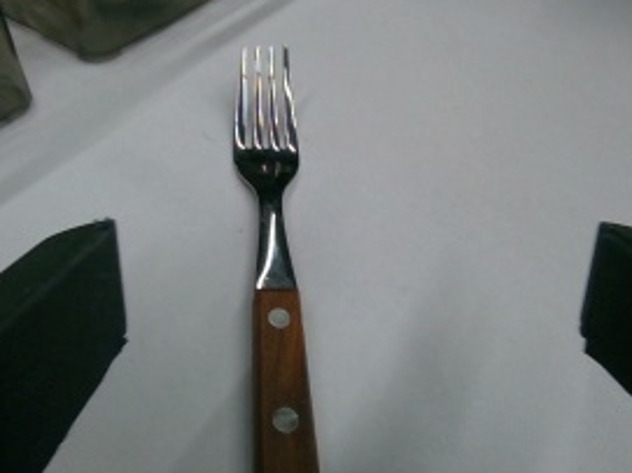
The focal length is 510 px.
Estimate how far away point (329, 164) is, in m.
0.192
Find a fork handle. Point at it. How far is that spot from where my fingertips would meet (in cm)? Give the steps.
Where the fingertips would meet: pixel (350, 242), depth ≈ 11.4 cm
Fork handle: pixel (285, 450), depth ≈ 11.5 cm
Ahead = object depth - fingertip depth = 11.5 - 11.4 = 0.1 cm
Right of the fingertips ≈ -1.5 cm
Down from the fingertips ≈ 4.8 cm
Straight-line distance = sqrt(ahead^2 + right^2 + down^2) = sqrt(0.1^2 + (-1.5)^2 + 4.8^2) = 5.0 cm
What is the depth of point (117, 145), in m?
0.186
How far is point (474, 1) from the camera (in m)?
0.296
